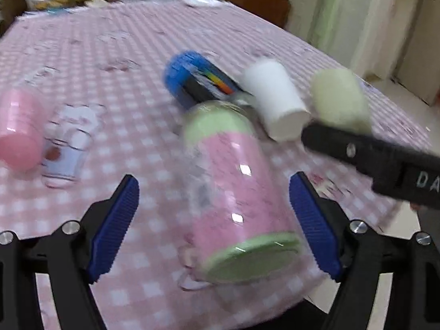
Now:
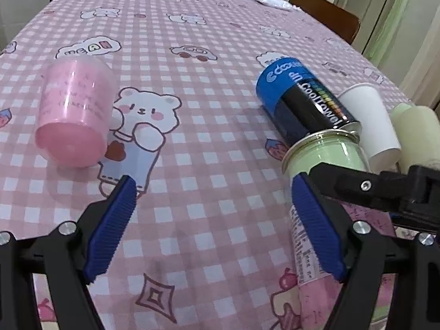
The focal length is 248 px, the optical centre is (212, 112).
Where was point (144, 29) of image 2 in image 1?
[77, 53]
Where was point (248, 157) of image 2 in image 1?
[159, 142]
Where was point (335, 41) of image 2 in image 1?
[264, 27]
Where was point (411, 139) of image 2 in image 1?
[323, 99]
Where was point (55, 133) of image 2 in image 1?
[5, 144]
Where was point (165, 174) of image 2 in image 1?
[91, 165]
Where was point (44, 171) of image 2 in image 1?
[5, 177]
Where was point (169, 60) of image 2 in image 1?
[97, 76]
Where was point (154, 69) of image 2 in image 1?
[84, 86]
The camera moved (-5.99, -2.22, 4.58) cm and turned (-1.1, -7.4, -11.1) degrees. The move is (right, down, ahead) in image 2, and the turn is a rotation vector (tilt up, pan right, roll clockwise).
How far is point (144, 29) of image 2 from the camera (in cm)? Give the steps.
In image 1: (77, 53)
Lens distortion: too large to triangulate
Depth by eye ~ 38.6 cm
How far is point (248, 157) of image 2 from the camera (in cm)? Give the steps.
In image 1: (159, 142)
Lens distortion: small
With the camera's turn undone = (159, 142) rotated by (1.1, 7.4, 11.1) degrees = (187, 129)
Disparity in x = 187 - 248 = -61 px
Pixels from centre = 187 - 212 = -25 px
Depth = (focal length * move right - pixels from centre * move ahead) / disparity = (248 * (-5.99) - (-25) * 4.58) / (-61) = (-1485.52 - (-114.5)) / (-61) = -1371.02 / (-61) = 22.5 cm
